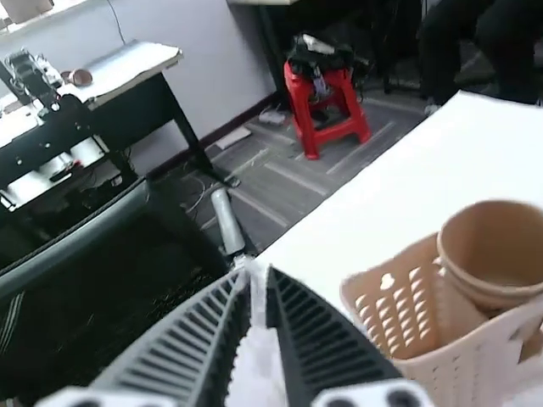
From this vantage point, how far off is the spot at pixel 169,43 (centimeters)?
approx. 198.8 cm
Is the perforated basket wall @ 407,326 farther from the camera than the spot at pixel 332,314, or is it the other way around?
the perforated basket wall @ 407,326
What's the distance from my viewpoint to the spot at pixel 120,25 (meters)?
approx. 1.830 m
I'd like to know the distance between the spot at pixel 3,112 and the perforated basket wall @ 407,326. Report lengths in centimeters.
approx. 146.1 cm
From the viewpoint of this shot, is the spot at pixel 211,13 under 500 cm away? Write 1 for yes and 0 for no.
1
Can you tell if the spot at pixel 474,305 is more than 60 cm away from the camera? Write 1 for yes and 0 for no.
0
